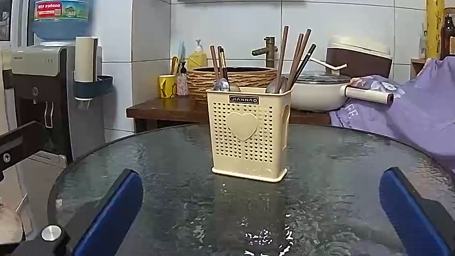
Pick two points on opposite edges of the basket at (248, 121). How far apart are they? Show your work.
Real size ≈ 13.8 cm
Edge pixels: (210, 133), (286, 135)
Apparent size = √((286 - 210)² + (135 - 133)²) = 76 px
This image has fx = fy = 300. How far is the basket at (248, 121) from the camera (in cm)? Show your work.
Depth = focal length · real size / apparent size = 300 · 13.8 / 76 = 54.5 cm
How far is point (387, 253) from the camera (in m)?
0.280
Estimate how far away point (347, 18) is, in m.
1.441
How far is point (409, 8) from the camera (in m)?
1.395
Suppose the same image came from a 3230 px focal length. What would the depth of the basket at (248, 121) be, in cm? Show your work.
Depth = focal length · real size / apparent size = 3230 · 13.8 / 76 = 586.5 cm
